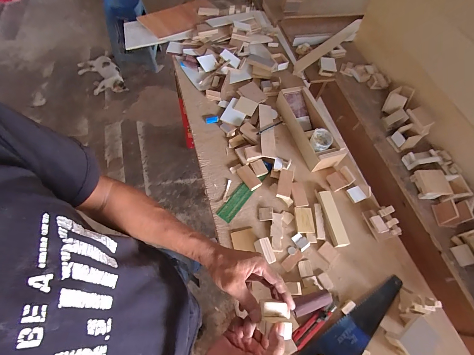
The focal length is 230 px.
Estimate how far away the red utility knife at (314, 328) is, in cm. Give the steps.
Opposite edges: (334, 302), (295, 343)
True span parallel to the image plane ≈ 14.1 cm
Apparent span = √((334 - 295)² + (343 - 302)²) = 57 px
Distance from the camera = focal length × true span / apparent span = 230 × 14.1 / 57 = 56.9 cm
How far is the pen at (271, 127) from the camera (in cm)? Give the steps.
Opposite edges: (256, 134), (282, 120)
True span parallel to the image plane ≈ 10.5 cm
Apparent span = √((282 - 256)² + (134 - 120)²) = 30 px
Distance from the camera = focal length × true span / apparent span = 230 × 10.5 / 30 = 80.5 cm
